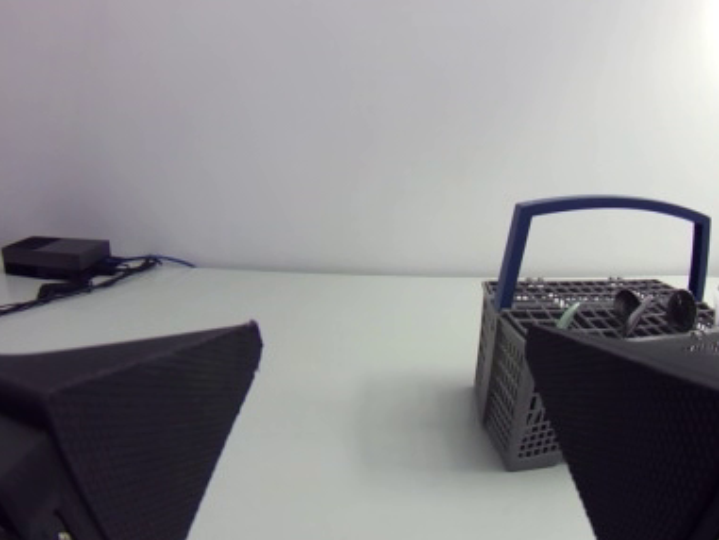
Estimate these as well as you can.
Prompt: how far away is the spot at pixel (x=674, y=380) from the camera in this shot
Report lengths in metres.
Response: Roughly 0.048 metres.

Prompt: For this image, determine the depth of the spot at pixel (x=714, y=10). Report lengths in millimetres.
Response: Roughly 613 millimetres.

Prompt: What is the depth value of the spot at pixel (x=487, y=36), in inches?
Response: Roughly 26.7 inches.

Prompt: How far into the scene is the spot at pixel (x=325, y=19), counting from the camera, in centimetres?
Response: Roughly 67.8 centimetres.

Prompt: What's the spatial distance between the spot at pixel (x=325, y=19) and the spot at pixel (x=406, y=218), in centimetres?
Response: Roughly 40.1 centimetres.

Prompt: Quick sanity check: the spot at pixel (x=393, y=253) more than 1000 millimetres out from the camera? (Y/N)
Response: N.

